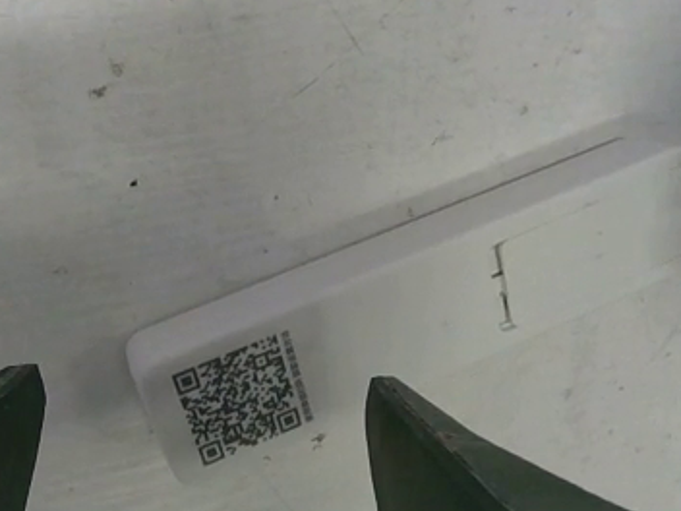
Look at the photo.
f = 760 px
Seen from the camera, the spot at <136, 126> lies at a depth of 16.6cm.
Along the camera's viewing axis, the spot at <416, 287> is 18.2cm out.
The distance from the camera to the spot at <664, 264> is 21.1cm.
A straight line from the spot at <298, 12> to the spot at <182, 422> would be 9.6cm long.
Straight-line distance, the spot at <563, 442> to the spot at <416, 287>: 9.7cm.
